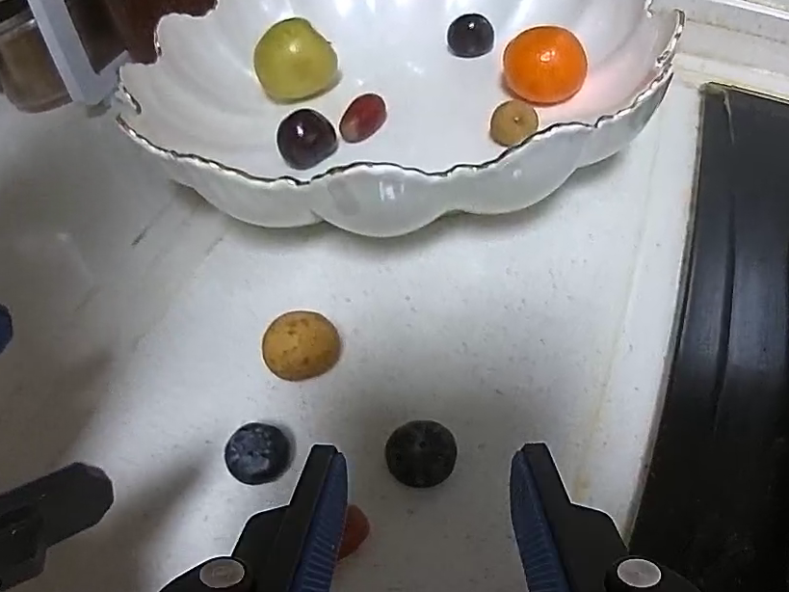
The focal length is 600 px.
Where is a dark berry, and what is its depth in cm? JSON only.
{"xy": [303, 140], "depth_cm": 27.4}
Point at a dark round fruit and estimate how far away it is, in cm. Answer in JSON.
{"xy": [421, 448], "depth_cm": 18.1}
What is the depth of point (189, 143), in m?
0.273
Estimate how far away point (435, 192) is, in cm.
19.6
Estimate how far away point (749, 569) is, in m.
0.148
